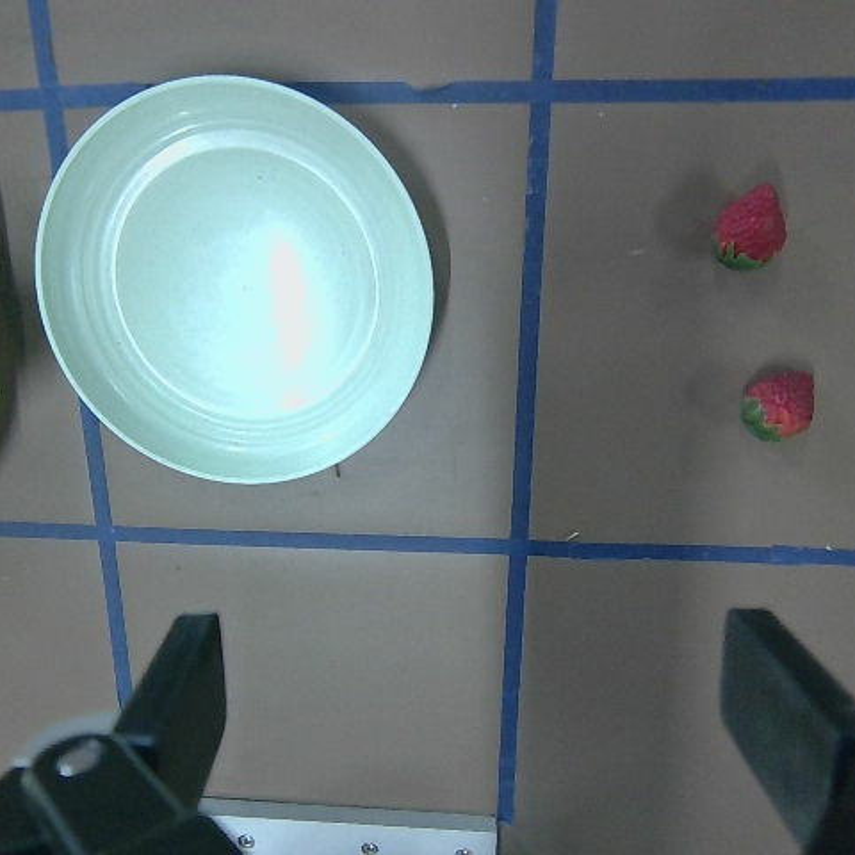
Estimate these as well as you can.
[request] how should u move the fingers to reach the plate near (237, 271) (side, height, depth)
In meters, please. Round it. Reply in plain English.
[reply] Move 0.11 m to the left, 0.06 m up and 0.28 m forward.
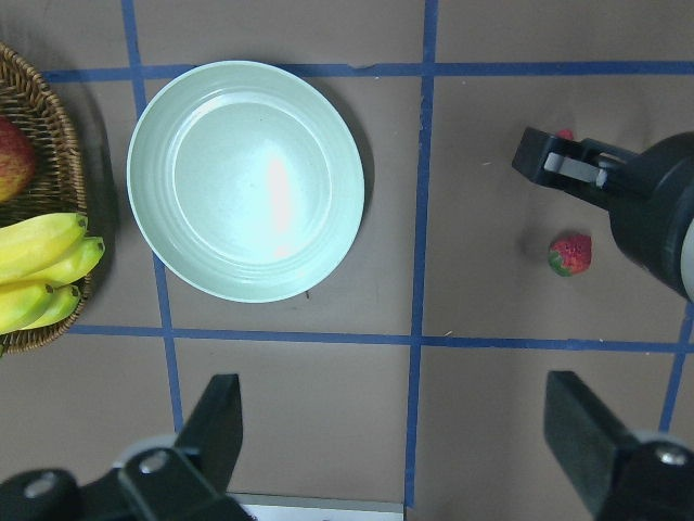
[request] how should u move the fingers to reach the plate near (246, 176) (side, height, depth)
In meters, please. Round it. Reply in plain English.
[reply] Move 0.11 m to the left, 0.05 m up and 0.28 m forward.
